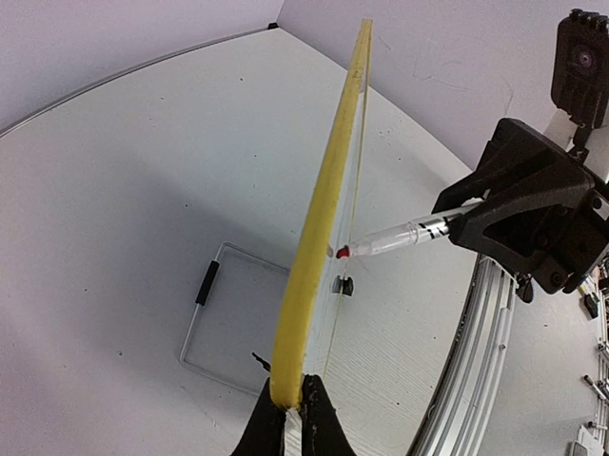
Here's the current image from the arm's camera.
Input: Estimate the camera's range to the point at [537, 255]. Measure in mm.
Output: 140 mm.
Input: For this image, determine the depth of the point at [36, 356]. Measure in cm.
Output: 23.8 cm.
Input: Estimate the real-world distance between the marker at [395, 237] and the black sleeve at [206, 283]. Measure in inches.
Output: 10.9 in.
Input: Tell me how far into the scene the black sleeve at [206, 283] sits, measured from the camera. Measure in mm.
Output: 350 mm.
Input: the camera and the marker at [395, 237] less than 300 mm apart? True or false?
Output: True.
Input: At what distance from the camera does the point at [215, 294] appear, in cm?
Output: 35.1 cm.
